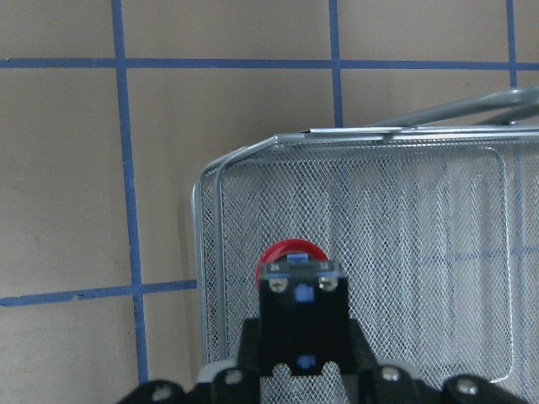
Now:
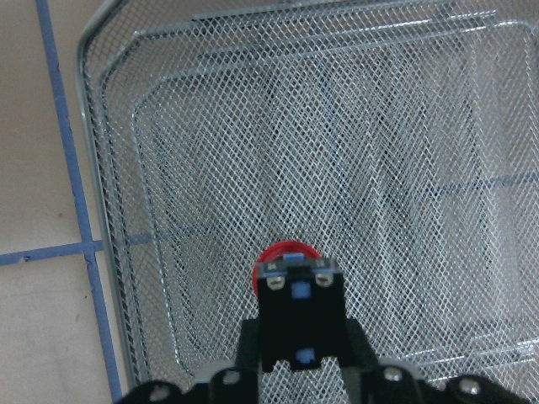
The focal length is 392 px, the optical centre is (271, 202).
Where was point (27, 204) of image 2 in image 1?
[87, 250]
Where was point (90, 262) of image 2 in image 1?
[137, 302]
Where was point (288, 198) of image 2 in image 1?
hidden
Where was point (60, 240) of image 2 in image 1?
[113, 282]
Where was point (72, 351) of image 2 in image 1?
[111, 380]
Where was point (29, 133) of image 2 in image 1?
[97, 189]
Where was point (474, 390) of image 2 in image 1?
on the gripper
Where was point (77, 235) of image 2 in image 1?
[129, 279]
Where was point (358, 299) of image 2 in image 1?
hidden
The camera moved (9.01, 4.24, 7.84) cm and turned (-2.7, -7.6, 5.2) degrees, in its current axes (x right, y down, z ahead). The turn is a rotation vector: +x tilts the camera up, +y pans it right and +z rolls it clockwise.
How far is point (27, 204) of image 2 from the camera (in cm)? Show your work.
Same point in image 1: (87, 250)
Lens distortion: small
Without the rotation = (87, 250) rotated by (2.7, 7.6, -5.2) degrees = (152, 243)
Disparity in x = 152 - 27 = 125 px
Pixels from centre = 152 - 271 = -119 px
Depth = (focal length * move right - pixels from centre * move ahead) / disparity = (392 * 9.01 - (-119) * 7.84) / 125 = (3531.92 - (-932.96)) / 125 = 4464.88 / 125 = 35.7 cm
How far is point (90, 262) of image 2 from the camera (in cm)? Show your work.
Same point in image 1: (137, 302)
Lens distortion: small
Without the rotation = (137, 302) rotated by (2.7, 7.6, -5.2) degrees = (202, 288)
Disparity in x = 202 - 90 = 112 px
Pixels from centre = 202 - 271 = -69 px
Depth = (focal length * move right - pixels from centre * move ahead) / disparity = (392 * 9.01 - (-69) * 7.84) / 112 = (3531.92 - (-540.96)) / 112 = 4072.88 / 112 = 36.4 cm
